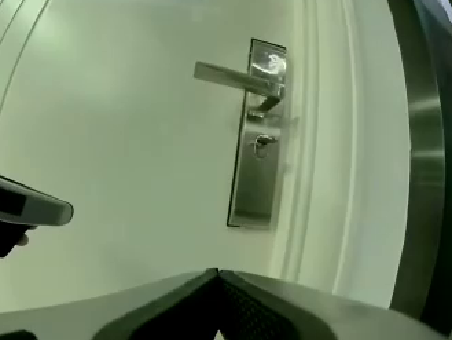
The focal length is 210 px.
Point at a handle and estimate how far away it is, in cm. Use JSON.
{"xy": [242, 77], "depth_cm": 26.2}
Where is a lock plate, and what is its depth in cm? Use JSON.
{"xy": [258, 150], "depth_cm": 32.4}
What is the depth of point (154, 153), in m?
0.311
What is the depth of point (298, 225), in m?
0.303
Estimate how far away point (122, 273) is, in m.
0.289
